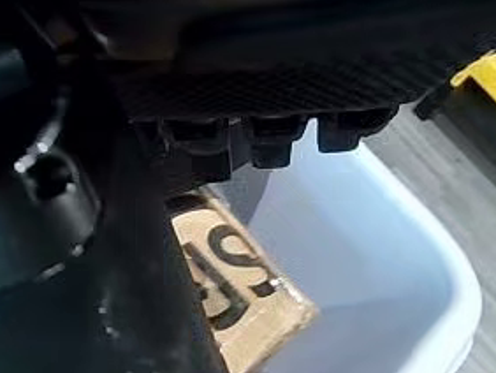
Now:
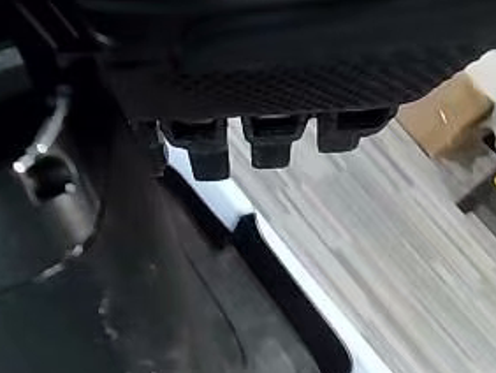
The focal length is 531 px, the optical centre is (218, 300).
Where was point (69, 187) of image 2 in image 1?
on the gripper
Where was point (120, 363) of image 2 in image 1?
on the gripper
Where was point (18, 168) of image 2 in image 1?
on the gripper
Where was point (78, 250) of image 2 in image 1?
on the gripper
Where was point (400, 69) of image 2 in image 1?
on the gripper
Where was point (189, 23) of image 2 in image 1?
on the gripper
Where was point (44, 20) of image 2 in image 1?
on the gripper
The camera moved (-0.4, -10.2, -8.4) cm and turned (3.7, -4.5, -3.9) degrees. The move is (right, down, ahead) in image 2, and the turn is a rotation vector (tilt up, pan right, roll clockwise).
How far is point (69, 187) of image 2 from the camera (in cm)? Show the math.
In image 1: it moves with the camera, so can't triangulate
Depth by eye ≈ 5.4 cm
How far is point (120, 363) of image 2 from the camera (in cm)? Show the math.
In image 1: it moves with the camera, so can't triangulate
Depth by eye ≈ 6.2 cm
